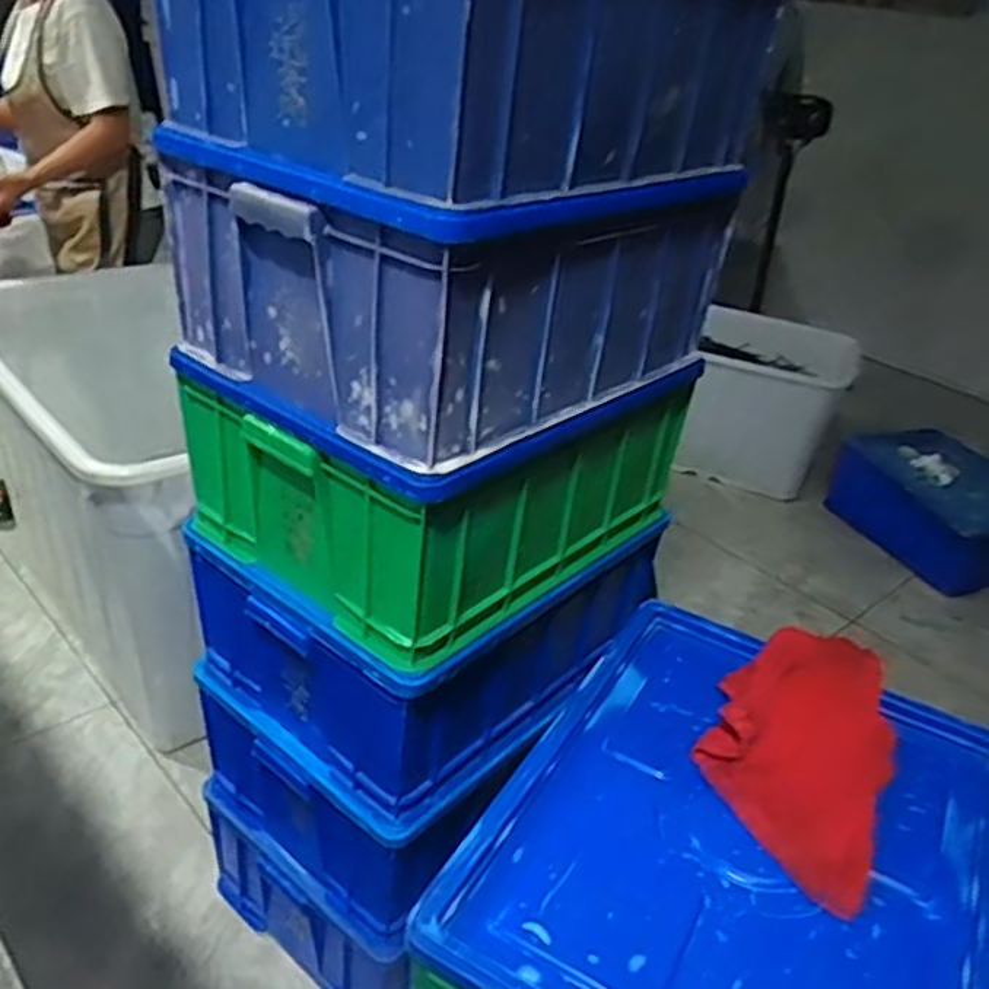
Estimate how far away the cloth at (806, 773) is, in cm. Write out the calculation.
Opposite edges: (836, 636), (836, 917)
Real size: about 27.9 cm
Size in the image = 917 - 636 = 281 px
Focal length: about 900 px
Distance from the camera = focal length * real size / size in the image = 900 * 27.9 / 281 = 89.4 cm
